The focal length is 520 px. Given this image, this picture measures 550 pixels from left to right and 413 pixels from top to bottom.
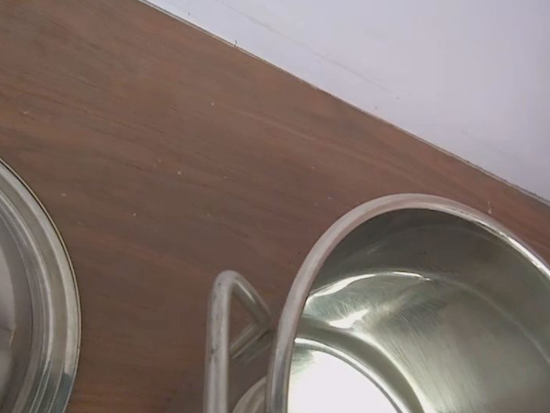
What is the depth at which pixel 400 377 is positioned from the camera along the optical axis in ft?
1.272

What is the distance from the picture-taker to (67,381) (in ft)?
0.971

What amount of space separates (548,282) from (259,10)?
36.9 centimetres

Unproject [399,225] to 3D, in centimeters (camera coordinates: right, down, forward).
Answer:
(7.2, 1.1, 29.3)

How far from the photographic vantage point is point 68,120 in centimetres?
39.7

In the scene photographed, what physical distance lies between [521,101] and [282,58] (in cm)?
30.3

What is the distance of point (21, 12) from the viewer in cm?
42.6

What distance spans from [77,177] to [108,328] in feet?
0.356

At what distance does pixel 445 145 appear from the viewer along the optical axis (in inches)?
27.08

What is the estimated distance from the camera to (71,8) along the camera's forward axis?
1.489ft

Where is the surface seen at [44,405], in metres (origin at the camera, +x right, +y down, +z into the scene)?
(-0.126, 0.103, 0.283)

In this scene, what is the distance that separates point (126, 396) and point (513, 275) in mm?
251

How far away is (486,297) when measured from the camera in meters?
0.341

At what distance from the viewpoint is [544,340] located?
32.9 cm

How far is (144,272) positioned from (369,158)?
1.029 feet

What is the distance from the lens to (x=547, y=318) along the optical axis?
1.067 ft

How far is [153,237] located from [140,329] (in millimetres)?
67

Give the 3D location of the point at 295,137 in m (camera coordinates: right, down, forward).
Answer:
(0.022, -0.064, 0.534)
